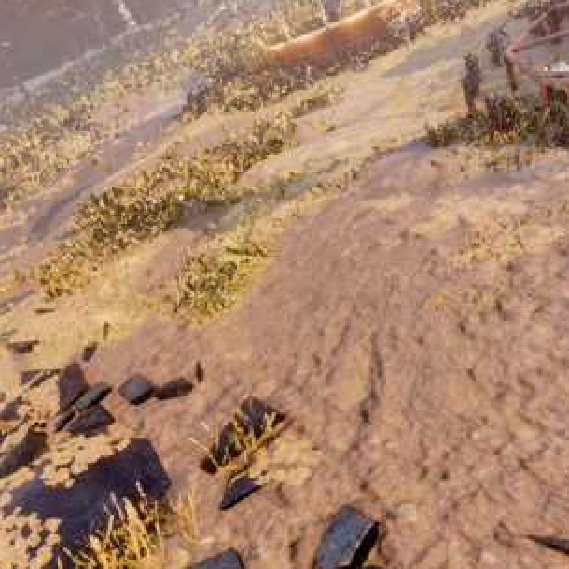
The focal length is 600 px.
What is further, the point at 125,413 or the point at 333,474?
the point at 125,413

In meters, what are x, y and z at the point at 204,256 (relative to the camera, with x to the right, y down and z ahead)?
(-1.60, -0.54, 11.56)

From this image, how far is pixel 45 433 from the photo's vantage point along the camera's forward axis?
7.86m

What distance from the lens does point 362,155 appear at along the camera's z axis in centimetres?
1275

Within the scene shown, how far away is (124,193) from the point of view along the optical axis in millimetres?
17887

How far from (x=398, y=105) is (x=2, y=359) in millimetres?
11627

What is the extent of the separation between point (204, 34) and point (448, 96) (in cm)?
5306

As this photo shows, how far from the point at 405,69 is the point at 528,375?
15637mm

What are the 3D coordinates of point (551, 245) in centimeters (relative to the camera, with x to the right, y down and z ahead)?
(305, -45, 718)

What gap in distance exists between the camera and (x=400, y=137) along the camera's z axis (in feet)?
42.8

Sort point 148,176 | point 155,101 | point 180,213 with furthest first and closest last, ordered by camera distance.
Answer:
point 155,101 → point 148,176 → point 180,213

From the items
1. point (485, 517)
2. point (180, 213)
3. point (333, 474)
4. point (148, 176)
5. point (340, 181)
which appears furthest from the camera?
point (148, 176)

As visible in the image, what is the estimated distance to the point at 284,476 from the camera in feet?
19.3

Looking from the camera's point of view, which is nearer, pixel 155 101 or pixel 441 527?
pixel 441 527

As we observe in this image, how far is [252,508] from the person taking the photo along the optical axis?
5661mm

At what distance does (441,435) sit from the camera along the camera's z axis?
224 inches

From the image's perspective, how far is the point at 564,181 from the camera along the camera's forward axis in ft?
27.7

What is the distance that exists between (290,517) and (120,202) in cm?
1415

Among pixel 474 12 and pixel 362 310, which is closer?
pixel 362 310

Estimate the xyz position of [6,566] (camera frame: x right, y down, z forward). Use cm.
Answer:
(-279, 282, 574)

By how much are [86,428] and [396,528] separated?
460cm

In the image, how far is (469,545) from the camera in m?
4.61

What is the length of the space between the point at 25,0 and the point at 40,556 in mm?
68840
